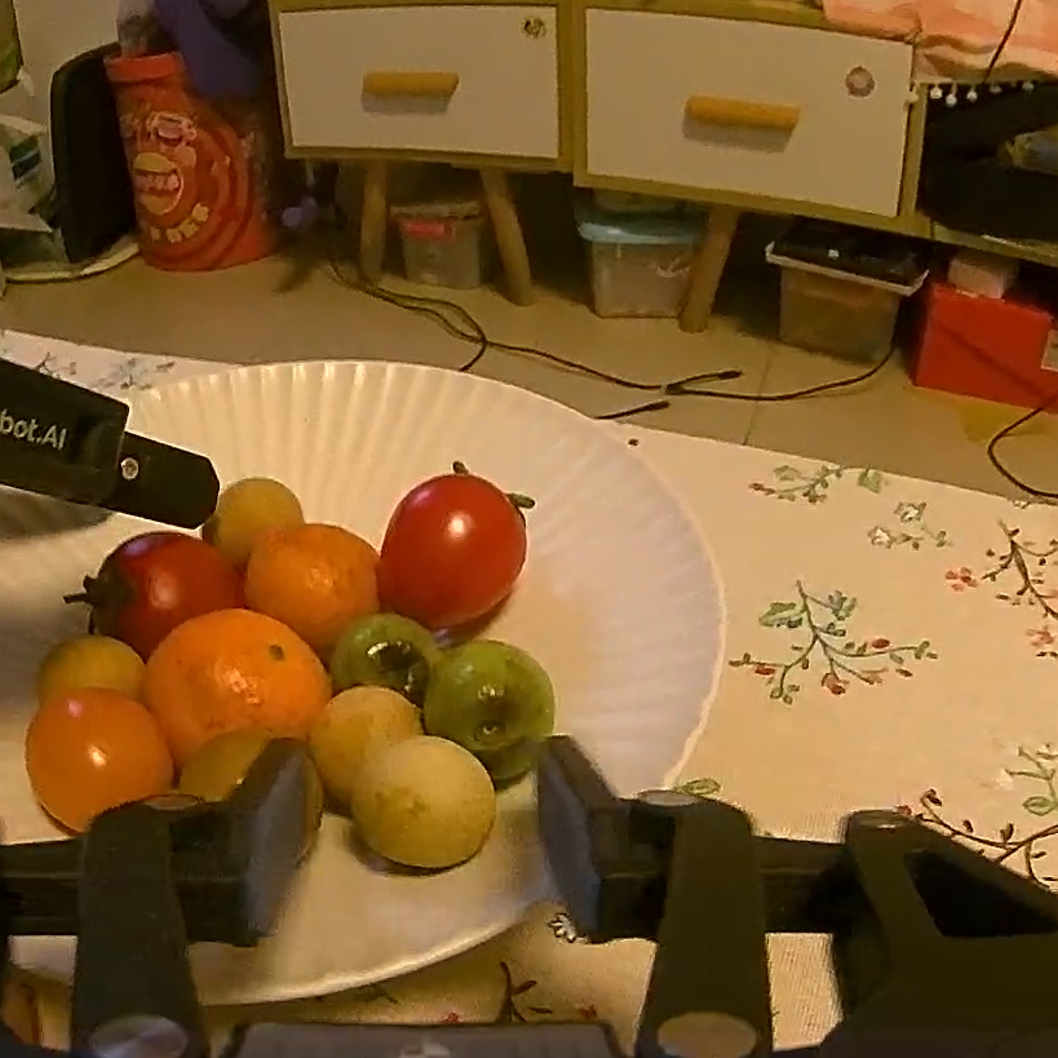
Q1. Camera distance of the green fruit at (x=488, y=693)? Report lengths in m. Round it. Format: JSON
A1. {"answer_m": 0.18}

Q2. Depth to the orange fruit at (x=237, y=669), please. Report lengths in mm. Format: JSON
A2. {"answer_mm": 201}

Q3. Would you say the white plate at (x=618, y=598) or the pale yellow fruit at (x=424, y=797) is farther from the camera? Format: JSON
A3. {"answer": "white plate"}

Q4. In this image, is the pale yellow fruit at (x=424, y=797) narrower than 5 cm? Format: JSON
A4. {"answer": true}

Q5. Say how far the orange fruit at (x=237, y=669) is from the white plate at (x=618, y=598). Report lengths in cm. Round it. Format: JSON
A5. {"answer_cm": 9}

